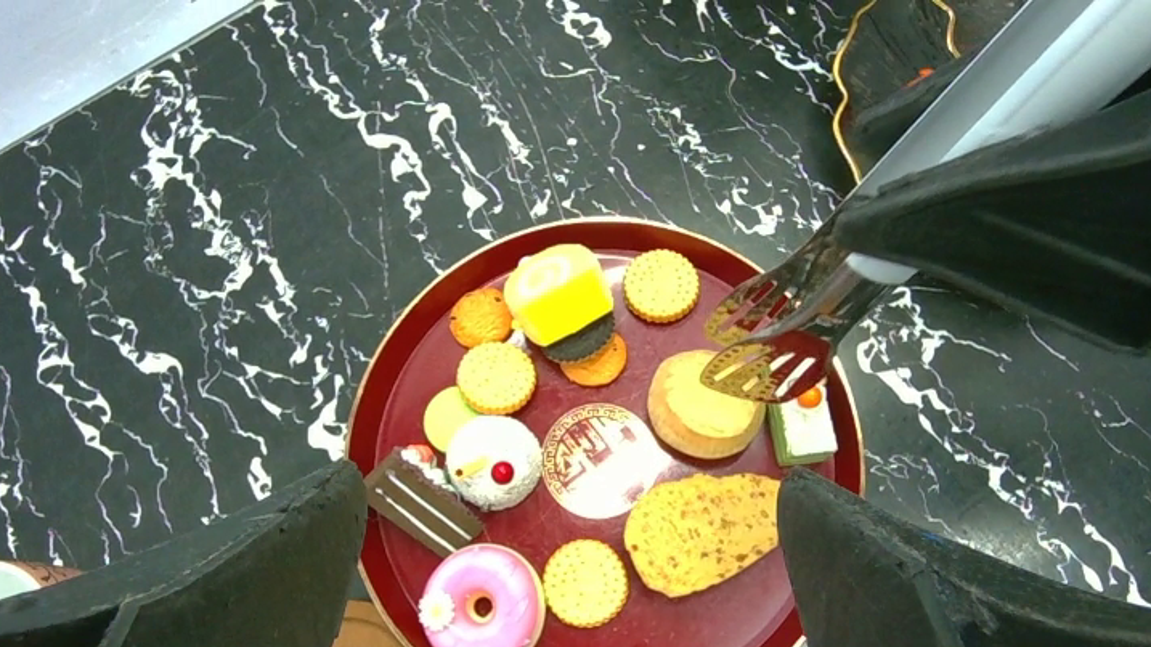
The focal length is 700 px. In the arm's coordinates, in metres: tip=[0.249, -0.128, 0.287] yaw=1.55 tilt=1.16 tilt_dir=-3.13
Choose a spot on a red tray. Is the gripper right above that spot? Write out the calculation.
Red tray: pixel (700, 634)
Where the gripper would land: (605, 547)
Error right in the picture ~ 0.054 m
Error up in the picture ~ -0.048 m
Picture right, in the arm's axes = (cos(yaw), sin(yaw)) = (cos(1.55), sin(1.55)) = (0.021, 1.000)
Picture up, in the arm's axes = (-sin(yaw), cos(yaw)) = (-1.000, 0.021)
Move = error right * picture right + error up * picture up = 0.054 * (0.021, 1.000) + (-0.048) * (-1.000, 0.021) = (0.049, 0.053) m
Target = tip + move = (0.249, -0.128) + (0.049, 0.053) = (0.298, -0.075) m
Distance to move = sqrt(0.049**2 + 0.053**2) = 0.072 m
Lined up (within 0.02 m)? 0.072 >= 0.02, so no
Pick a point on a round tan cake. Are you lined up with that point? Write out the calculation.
Round tan cake: pixel (700, 408)
Where the gripper would land: (605, 547)
Error right in the picture ~ 0.054 m
Error up in the picture ~ 0.073 m
Picture right, in the arm's axes = (cos(yaw), sin(yaw)) = (cos(1.55), sin(1.55)) = (0.021, 1.000)
Picture up, in the arm's axes = (-sin(yaw), cos(yaw)) = (-1.000, 0.021)
Move = error right * picture right + error up * picture up = 0.054 * (0.021, 1.000) + 0.073 * (-1.000, 0.021) = (-0.072, 0.056) m
Target = tip + move = (0.249, -0.128) + (-0.072, 0.056) = (0.177, -0.072) m
Distance to move = sqrt((-0.072)**2 + 0.056**2) = 0.091 m
Lined up (within 0.02 m)? 0.091 >= 0.02, so no
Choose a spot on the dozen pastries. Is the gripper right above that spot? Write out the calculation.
Dozen pastries: pixel (562, 296)
Where the gripper would land: (605, 547)
Error right in the picture ~ -0.023 m
Error up in the picture ~ 0.141 m
Picture right, in the arm's axes = (cos(yaw), sin(yaw)) = (cos(1.55), sin(1.55)) = (0.021, 1.000)
Picture up, in the arm's axes = (-sin(yaw), cos(yaw)) = (-1.000, 0.021)
Move = error right * picture right + error up * picture up = -0.023 * (0.021, 1.000) + 0.141 * (-1.000, 0.021) = (-0.141, -0.020) m
Target = tip + move = (0.249, -0.128) + (-0.141, -0.020) = (0.108, -0.148) m
Distance to move = sqrt((-0.141)**2 + (-0.020)**2) = 0.142 m
Lined up (within 0.02 m)? 0.142 >= 0.02, so no
